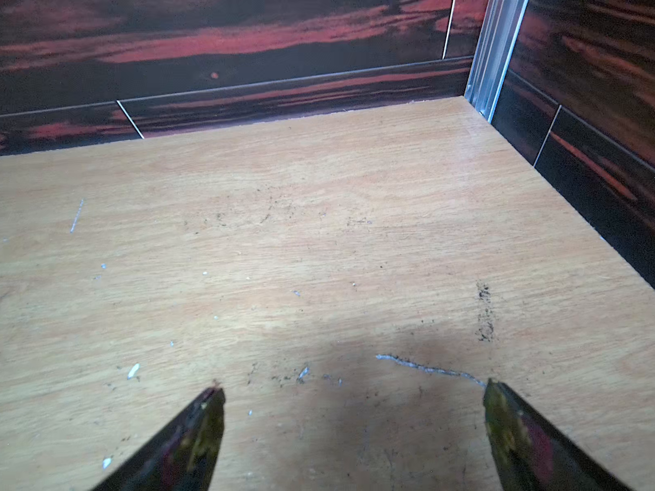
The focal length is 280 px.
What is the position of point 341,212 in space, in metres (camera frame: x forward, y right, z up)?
(0.262, 0.015, 0.029)

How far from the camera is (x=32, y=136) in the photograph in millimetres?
416

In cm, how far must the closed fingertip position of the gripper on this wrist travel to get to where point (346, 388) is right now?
7.2

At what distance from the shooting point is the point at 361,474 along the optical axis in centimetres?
13.5

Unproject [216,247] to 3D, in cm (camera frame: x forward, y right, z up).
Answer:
(24.8, -9.6, -0.1)

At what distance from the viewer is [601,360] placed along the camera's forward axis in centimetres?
15.4

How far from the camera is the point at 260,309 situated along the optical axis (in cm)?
20.3

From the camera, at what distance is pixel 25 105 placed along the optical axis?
1.270 ft

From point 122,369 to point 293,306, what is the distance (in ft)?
0.368

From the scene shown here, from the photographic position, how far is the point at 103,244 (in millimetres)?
267

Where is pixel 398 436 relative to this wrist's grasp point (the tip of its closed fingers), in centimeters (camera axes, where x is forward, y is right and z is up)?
(4.8, 3.0, -4.4)

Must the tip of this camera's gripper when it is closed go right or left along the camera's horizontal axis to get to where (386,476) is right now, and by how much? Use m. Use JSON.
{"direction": "right", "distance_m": 0.021}

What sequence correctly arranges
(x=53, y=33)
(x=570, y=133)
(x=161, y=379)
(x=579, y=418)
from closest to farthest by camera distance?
(x=579, y=418), (x=161, y=379), (x=570, y=133), (x=53, y=33)

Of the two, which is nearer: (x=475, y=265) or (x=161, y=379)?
(x=161, y=379)

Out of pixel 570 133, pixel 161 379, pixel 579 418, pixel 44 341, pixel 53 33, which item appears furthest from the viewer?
pixel 53 33

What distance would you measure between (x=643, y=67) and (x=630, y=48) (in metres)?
0.021

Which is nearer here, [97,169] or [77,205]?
[77,205]

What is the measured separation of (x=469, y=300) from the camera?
0.189 m

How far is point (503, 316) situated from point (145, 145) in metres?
0.447

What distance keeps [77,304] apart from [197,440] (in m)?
0.202

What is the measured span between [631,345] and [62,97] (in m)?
0.624

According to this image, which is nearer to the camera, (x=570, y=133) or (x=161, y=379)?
(x=161, y=379)

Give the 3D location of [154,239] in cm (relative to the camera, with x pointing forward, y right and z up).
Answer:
(26.3, -15.6, 0.5)

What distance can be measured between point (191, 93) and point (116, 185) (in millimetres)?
151

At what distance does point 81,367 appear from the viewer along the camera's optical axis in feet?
0.625

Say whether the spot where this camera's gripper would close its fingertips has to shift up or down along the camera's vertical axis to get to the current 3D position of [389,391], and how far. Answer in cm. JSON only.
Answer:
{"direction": "down", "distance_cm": 2.9}

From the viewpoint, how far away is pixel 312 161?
0.323 metres
